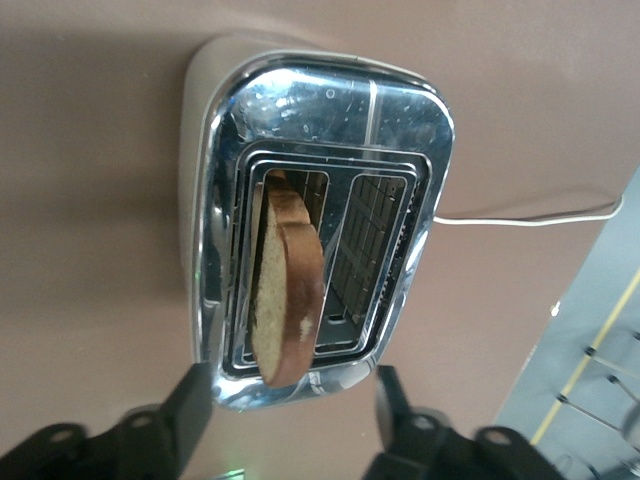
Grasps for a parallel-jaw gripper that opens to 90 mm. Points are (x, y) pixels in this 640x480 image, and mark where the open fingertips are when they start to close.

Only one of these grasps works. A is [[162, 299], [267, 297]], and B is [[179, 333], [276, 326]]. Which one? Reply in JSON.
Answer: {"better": "A", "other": "off_balance"}

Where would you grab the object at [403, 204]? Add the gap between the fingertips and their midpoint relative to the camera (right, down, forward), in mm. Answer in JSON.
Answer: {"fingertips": [[163, 280], [273, 281]], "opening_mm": 69, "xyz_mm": [-64, 25, 244]}

